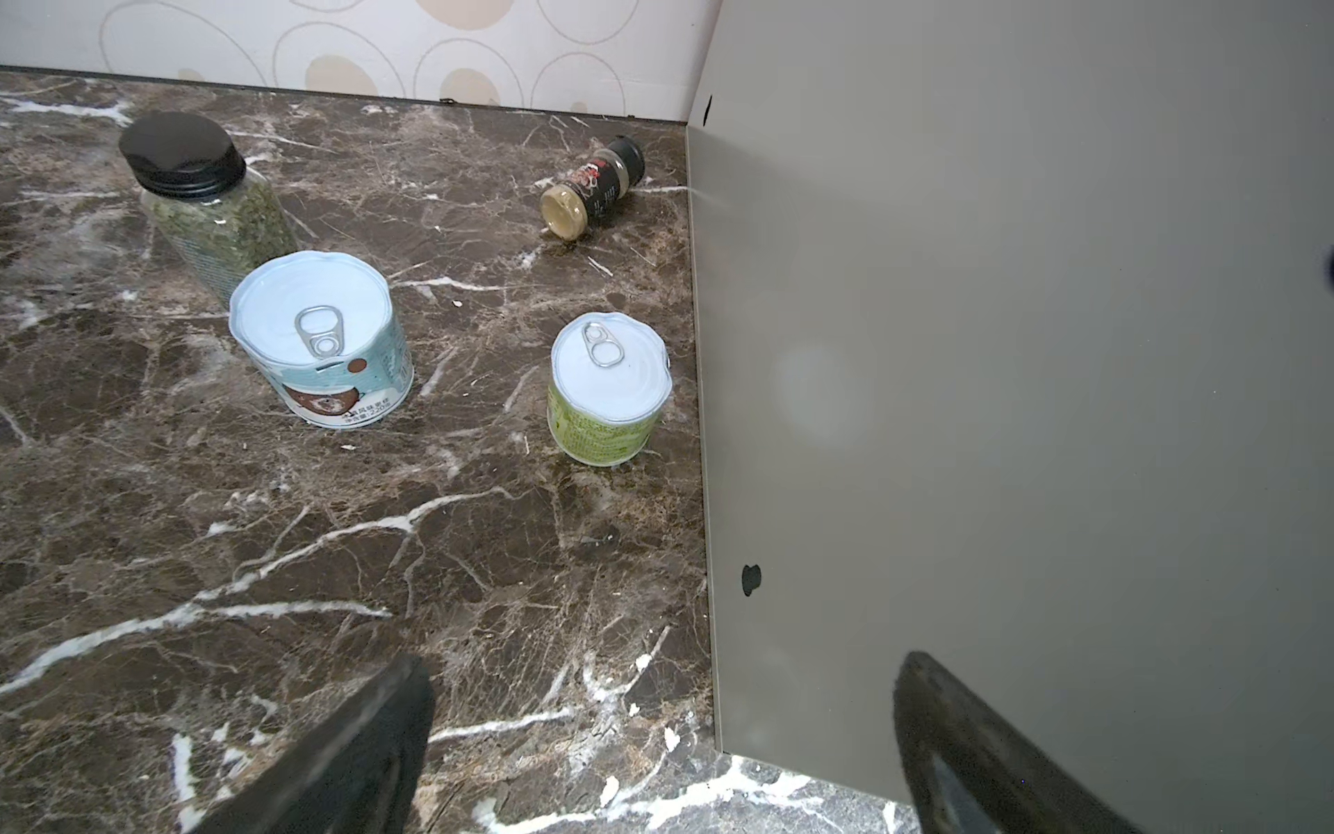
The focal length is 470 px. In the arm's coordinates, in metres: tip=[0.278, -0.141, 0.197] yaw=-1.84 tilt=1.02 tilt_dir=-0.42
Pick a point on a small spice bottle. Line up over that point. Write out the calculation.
Small spice bottle: pixel (596, 187)
Where the gripper would land: (570, 704)
Gap right in the image ≈ -0.014 m, after correcting for the viewing angle (in raw pixels, the point is right of the landing spot)
Gap up in the image ≈ 0.350 m
Image right, in the arm's axes = (cos(yaw), sin(yaw)) = (cos(-1.84), sin(-1.84)) = (-0.266, -0.964)
Image up, in the arm's axes = (-sin(yaw), cos(yaw)) = (0.964, -0.266)
Move = gap right · image right + gap up · image up = -0.014 · (-0.266, -0.964) + 0.350 · (0.964, -0.266) = (0.341, -0.080) m
Target = tip + move = (0.278, -0.141) + (0.341, -0.080) = (0.619, -0.221) m
Length of the move = √(0.341² + (-0.080)²) = 0.350 m
Lined up already (within 0.02 m)? 0.350 ≥ 0.02, so no
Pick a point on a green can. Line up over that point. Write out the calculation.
Green can: pixel (609, 390)
Where the gripper would land: (570, 704)
Gap right in the image ≈ 0.004 m
Gap up in the image ≈ 0.150 m
Image right, in the arm's axes = (cos(yaw), sin(yaw)) = (cos(-1.84), sin(-1.84)) = (-0.266, -0.964)
Image up, in the arm's axes = (-sin(yaw), cos(yaw)) = (0.964, -0.266)
Move = gap right · image right + gap up · image up = 0.004 · (-0.266, -0.964) + 0.150 · (0.964, -0.266) = (0.144, -0.044) m
Target = tip + move = (0.278, -0.141) + (0.144, -0.044) = (0.422, -0.185) m
Length of the move = √(0.144² + (-0.044)²) = 0.151 m
Lined up already (within 0.02 m)? 0.151 ≥ 0.02, so no
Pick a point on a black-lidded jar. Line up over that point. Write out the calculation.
Black-lidded jar: pixel (202, 196)
Where the gripper would land: (570, 704)
Gap right in the image ≈ -0.204 m
Gap up in the image ≈ 0.202 m
Image right, in the arm's axes = (cos(yaw), sin(yaw)) = (cos(-1.84), sin(-1.84)) = (-0.266, -0.964)
Image up, in the arm's axes = (-sin(yaw), cos(yaw)) = (0.964, -0.266)
Move = gap right · image right + gap up · image up = -0.204 · (-0.266, -0.964) + 0.202 · (0.964, -0.266) = (0.249, 0.143) m
Target = tip + move = (0.278, -0.141) + (0.249, 0.143) = (0.527, 0.002) m
Length of the move = √(0.249² + 0.143²) = 0.287 m
Lined up already (within 0.02 m)? 0.287 ≥ 0.02, so no
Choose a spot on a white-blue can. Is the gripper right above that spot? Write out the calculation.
White-blue can: pixel (321, 338)
Where the gripper would land: (570, 704)
Gap right in the image ≈ -0.149 m
Gap up in the image ≈ 0.156 m
Image right, in the arm's axes = (cos(yaw), sin(yaw)) = (cos(-1.84), sin(-1.84)) = (-0.266, -0.964)
Image up, in the arm's axes = (-sin(yaw), cos(yaw)) = (0.964, -0.266)
Move = gap right · image right + gap up · image up = -0.149 · (-0.266, -0.964) + 0.156 · (0.964, -0.266) = (0.190, 0.102) m
Target = tip + move = (0.278, -0.141) + (0.190, 0.102) = (0.468, -0.039) m
Length of the move = √(0.190² + 0.102²) = 0.216 m
Lined up (within 0.02 m)? 0.216 ≥ 0.02, so no
